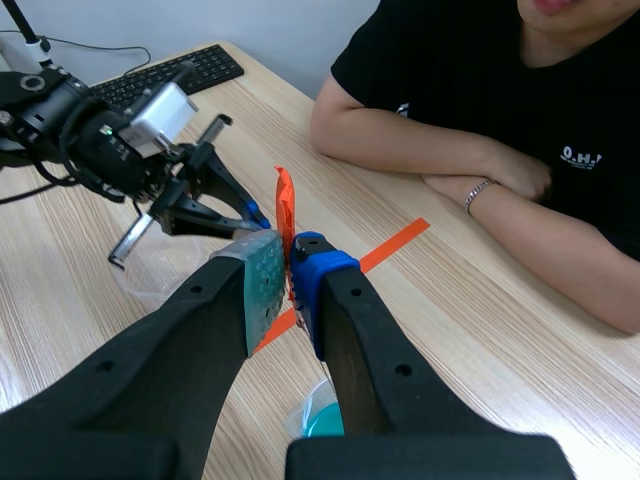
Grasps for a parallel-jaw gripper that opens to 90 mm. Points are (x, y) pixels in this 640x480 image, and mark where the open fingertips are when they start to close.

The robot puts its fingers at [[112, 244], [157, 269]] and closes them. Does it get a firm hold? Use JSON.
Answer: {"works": true}

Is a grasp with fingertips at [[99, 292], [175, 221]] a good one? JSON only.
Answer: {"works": true}

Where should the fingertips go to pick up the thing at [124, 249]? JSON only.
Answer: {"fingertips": [[100, 288], [170, 222]]}

